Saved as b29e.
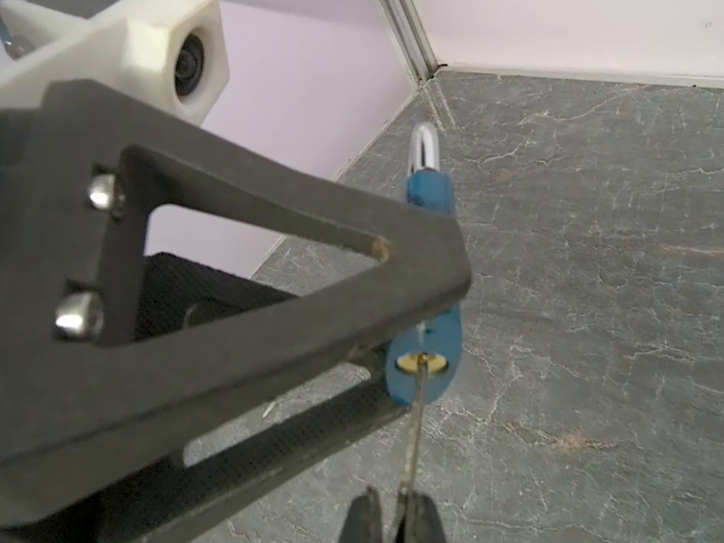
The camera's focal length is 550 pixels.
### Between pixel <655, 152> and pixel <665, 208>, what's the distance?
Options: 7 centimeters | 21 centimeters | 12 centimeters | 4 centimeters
7 centimeters

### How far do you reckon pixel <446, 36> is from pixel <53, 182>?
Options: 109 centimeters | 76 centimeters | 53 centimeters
76 centimeters

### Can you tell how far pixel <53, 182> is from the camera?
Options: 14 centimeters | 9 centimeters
9 centimeters

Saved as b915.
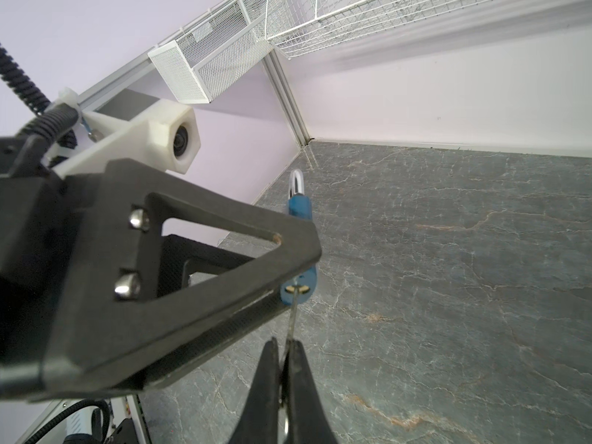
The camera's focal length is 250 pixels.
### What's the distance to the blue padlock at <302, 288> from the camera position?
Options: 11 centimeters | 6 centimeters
11 centimeters

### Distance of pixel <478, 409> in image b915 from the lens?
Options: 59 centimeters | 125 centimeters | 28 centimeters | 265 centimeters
28 centimeters

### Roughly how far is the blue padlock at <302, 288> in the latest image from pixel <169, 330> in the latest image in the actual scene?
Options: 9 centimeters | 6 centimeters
6 centimeters

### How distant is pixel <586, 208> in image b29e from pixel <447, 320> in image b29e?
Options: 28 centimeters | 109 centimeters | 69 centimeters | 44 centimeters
44 centimeters

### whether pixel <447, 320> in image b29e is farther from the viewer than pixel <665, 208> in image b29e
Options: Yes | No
No

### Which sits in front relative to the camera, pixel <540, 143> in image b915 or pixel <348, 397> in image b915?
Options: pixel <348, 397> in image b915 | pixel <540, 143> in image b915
pixel <348, 397> in image b915

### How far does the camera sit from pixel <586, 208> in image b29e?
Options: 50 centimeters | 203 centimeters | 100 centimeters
50 centimeters

